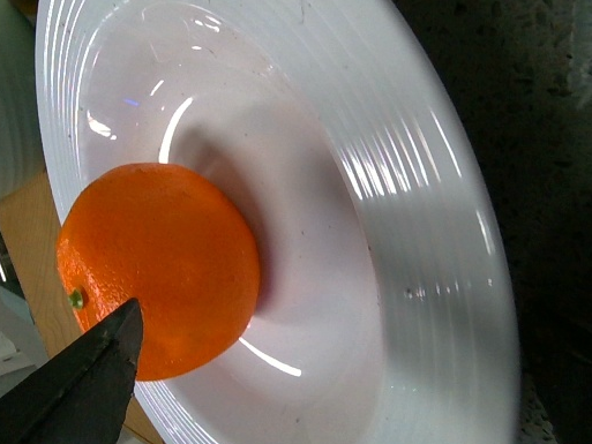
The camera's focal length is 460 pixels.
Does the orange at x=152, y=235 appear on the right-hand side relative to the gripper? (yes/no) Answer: no
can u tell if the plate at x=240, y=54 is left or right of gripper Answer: left
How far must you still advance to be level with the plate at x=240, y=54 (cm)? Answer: 5.9 cm
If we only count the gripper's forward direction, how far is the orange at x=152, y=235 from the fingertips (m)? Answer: 0.039 m
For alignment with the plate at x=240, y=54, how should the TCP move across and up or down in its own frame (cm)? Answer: left by 2.0 cm and up by 4.2 cm
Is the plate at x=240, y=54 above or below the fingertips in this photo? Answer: above
